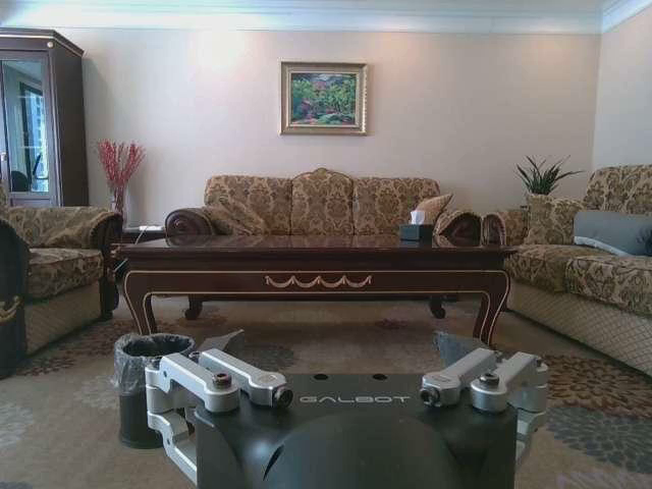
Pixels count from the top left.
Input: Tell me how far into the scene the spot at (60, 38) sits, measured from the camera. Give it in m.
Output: 3.20 m
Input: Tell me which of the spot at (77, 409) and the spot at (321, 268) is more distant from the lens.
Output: the spot at (321, 268)
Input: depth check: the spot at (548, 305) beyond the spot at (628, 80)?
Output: no
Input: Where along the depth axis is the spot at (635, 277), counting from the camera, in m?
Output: 1.50 m
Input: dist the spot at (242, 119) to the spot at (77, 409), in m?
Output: 2.88 m
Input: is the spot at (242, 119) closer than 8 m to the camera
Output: yes
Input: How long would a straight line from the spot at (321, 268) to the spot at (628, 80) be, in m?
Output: 3.47 m
